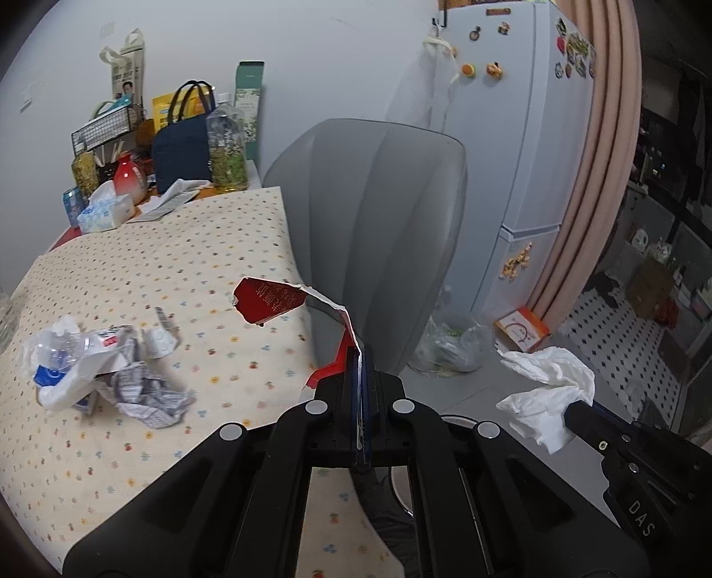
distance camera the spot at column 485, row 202 88.7 cm
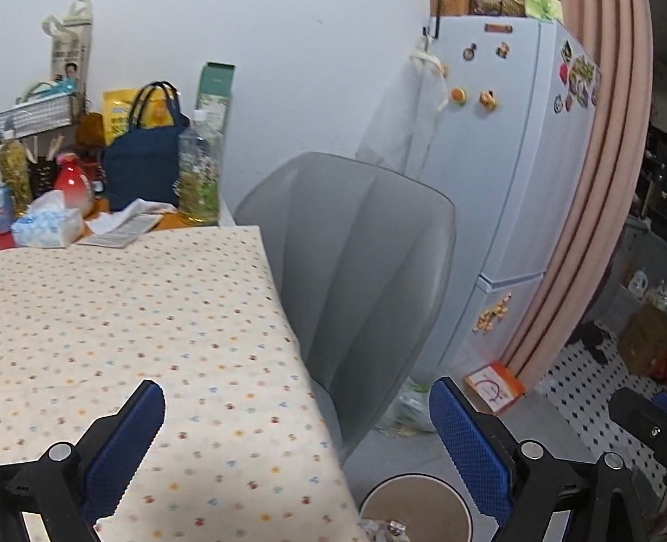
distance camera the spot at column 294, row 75 95.0 cm
